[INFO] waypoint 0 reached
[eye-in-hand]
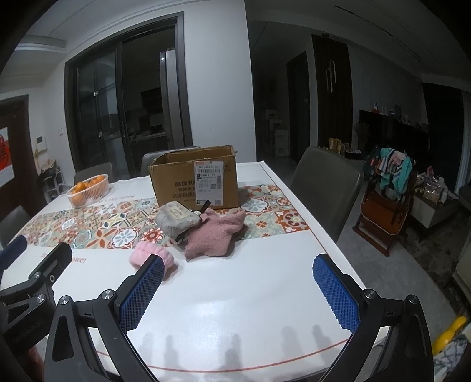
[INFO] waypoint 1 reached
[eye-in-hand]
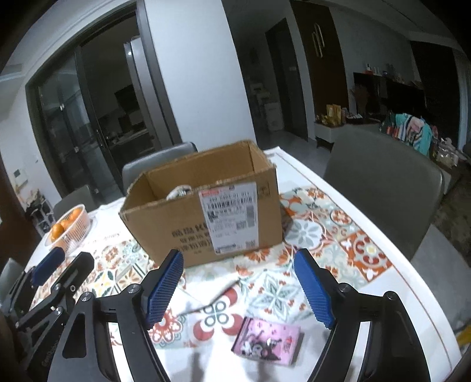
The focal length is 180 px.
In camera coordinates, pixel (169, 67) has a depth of 1019 mm.
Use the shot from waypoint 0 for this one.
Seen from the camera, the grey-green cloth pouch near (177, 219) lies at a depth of 354 mm.
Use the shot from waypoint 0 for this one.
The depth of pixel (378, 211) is 1194 mm.
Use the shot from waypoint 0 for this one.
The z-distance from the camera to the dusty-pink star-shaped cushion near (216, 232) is 356 mm.
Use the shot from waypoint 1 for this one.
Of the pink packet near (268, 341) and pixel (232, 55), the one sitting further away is pixel (232, 55).
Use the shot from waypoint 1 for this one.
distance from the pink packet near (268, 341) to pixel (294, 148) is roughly 2719 mm
